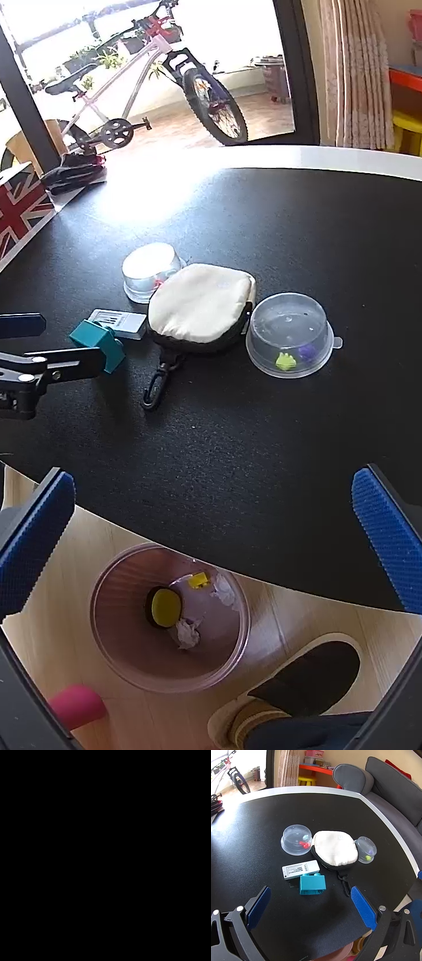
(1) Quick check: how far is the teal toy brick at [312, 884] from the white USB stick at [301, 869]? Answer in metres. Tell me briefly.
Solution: roughly 0.038 metres
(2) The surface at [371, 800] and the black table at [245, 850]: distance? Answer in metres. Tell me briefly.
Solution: Straight line: 0.693 metres.
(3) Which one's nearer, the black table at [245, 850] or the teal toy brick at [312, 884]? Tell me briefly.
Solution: The teal toy brick.
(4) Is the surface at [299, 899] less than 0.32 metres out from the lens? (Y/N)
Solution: Y
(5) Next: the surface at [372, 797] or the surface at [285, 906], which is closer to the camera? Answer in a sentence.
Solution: The surface at [285, 906] is nearer.
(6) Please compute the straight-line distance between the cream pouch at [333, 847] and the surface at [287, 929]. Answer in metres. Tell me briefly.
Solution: About 0.148 metres apart.
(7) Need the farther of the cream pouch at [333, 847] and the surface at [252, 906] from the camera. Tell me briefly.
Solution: The cream pouch at [333, 847].
